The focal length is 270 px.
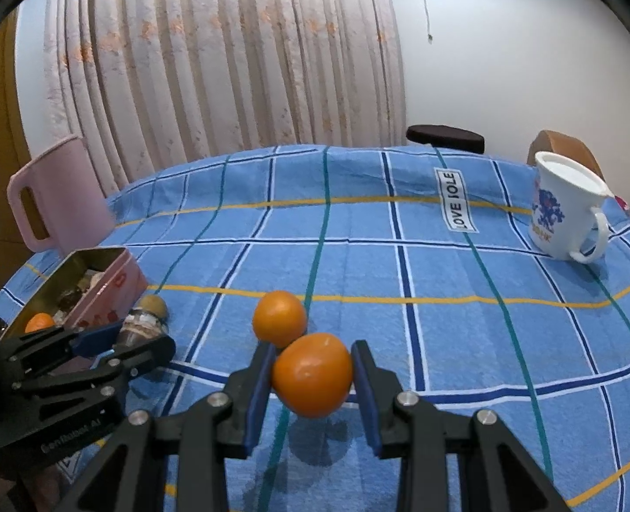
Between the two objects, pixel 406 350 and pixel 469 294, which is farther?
pixel 469 294

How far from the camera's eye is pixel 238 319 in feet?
0.63

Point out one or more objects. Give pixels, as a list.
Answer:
- pink jug [59,191]

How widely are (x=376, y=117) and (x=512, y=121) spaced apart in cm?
119.9

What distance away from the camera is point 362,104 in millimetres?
1772

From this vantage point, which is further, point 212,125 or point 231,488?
point 212,125

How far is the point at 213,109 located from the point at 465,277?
4.190 ft

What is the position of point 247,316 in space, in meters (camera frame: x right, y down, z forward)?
(-0.051, 0.045, 0.194)

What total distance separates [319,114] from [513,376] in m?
1.67

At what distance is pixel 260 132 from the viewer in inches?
50.65

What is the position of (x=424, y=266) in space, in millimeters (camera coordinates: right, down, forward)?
(94, 8, 217)

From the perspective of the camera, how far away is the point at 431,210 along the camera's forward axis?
289 millimetres

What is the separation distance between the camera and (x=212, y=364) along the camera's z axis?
6.29 inches

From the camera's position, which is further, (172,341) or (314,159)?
(314,159)

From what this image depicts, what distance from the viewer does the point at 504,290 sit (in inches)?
7.07

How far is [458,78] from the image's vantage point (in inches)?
66.43

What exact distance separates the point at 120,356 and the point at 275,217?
23.8 cm

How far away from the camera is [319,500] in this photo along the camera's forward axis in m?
0.09
